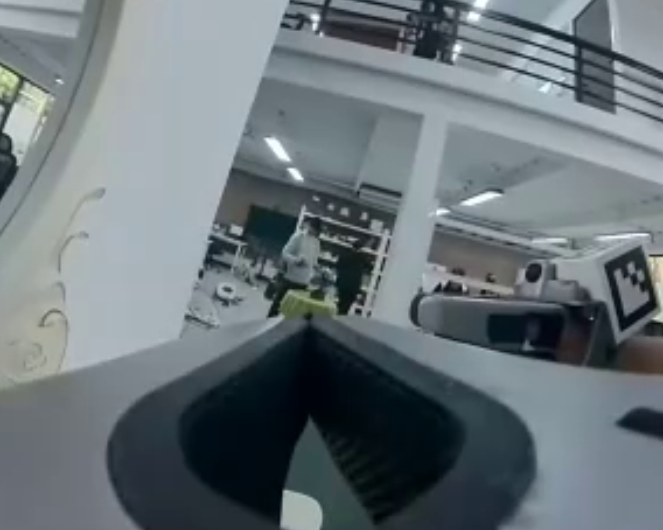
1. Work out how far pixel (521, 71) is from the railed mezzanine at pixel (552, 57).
0.46 meters.
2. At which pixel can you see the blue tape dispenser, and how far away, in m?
No blue tape dispenser in view.
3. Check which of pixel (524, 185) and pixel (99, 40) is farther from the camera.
Pixel (524, 185).
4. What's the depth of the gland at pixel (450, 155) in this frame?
Gland not visible.
